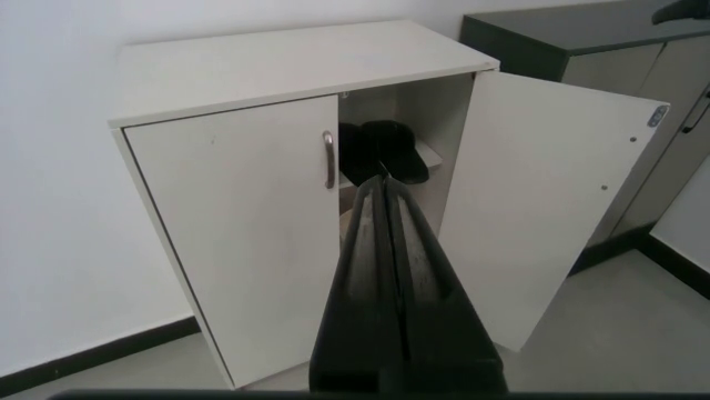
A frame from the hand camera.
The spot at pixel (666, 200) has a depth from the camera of 53.1 inches.
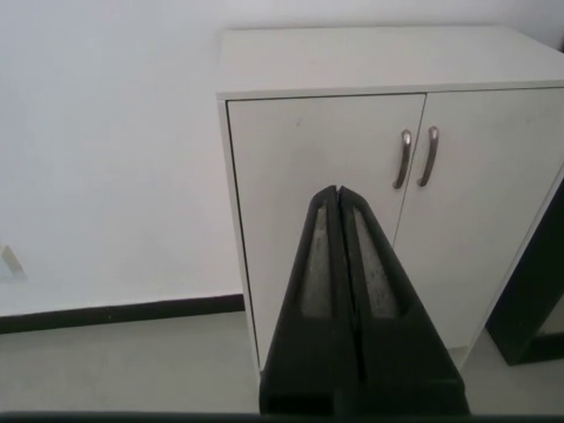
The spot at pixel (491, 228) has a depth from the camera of 27.7 inches.
